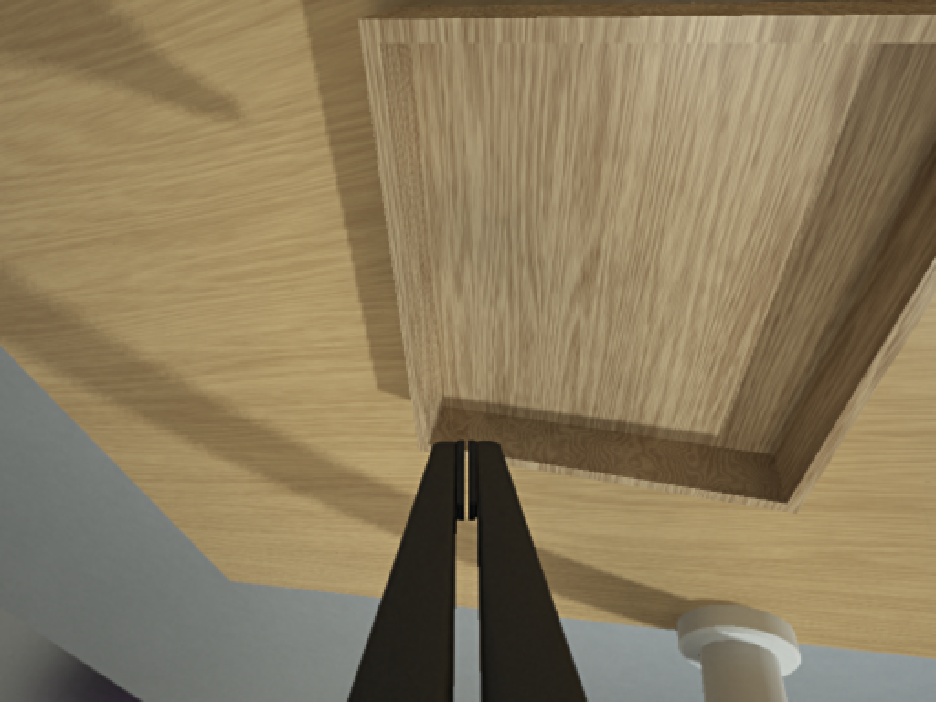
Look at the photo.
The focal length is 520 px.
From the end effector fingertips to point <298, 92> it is 188 mm.
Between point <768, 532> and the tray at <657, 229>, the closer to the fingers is the tray.
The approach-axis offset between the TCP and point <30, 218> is 209 mm.
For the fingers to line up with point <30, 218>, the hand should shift 277 mm left.
